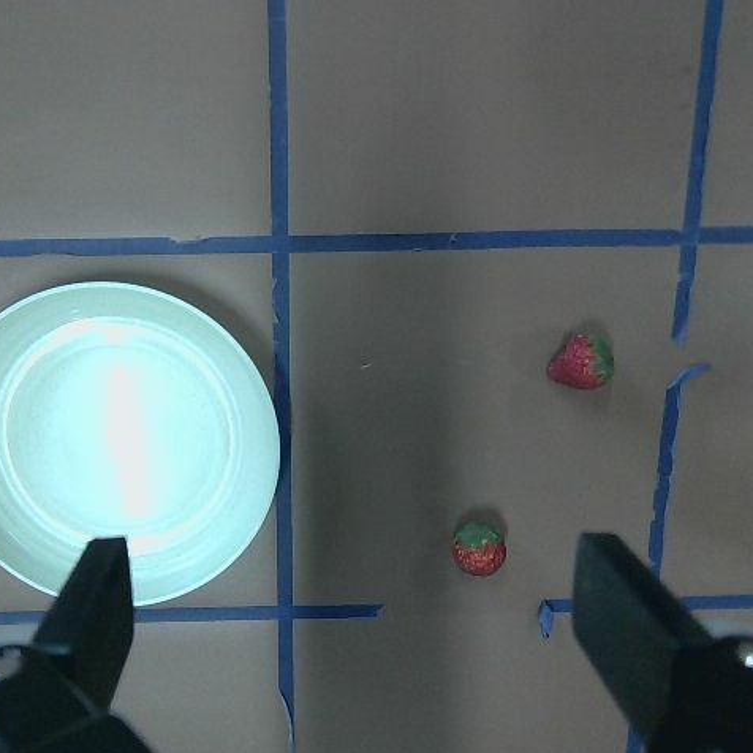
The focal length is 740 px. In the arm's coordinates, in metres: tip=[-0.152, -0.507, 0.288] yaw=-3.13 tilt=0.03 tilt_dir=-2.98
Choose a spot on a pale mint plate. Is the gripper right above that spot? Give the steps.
Pale mint plate: at (103, 410)
Going straight down, the gripper lands at: (313, 345)
Error right in the image ≈ -0.126 m
Error up in the image ≈ -0.036 m
Image right, in the arm's axes = (cos(yaw), sin(yaw)) = (cos(-3.13), sin(-3.13)) = (-1.000, -0.012)
Image up, in the arm's axes = (-sin(yaw), cos(yaw)) = (0.012, -1.000)
Move = error right * image right + error up * image up = -0.126 * (-1.000, -0.012) + (-0.036) * (0.012, -1.000) = (0.126, 0.038) m
Goal = tip + move = (-0.152, -0.507) + (0.126, 0.038) = (-0.026, -0.469) m
Length of the move = sqrt(0.126^2 + 0.038^2) = 0.132 m
Lined up (within 0.02 m)? 0.132 >= 0.02, so no
